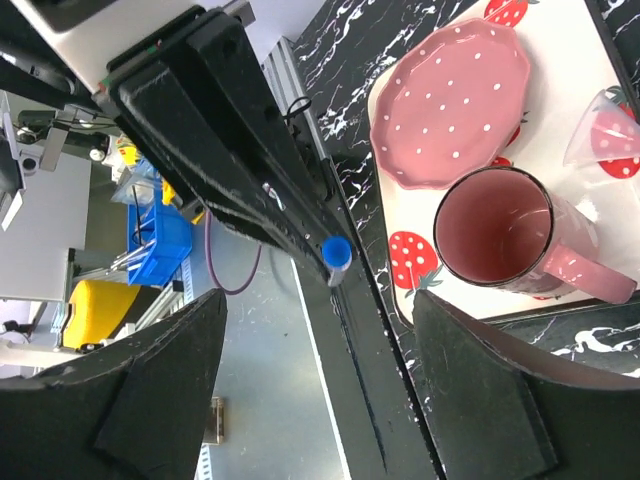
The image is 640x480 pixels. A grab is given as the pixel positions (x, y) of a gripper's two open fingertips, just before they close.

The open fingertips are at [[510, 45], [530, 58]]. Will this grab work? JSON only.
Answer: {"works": false, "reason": "too_narrow"}

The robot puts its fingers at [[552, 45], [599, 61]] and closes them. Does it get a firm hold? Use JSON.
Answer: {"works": false, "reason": "misses"}

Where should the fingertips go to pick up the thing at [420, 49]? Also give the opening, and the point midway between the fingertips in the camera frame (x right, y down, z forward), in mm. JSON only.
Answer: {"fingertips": [[368, 149], [393, 127]], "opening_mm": 46, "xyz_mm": [74, -137, 509]}

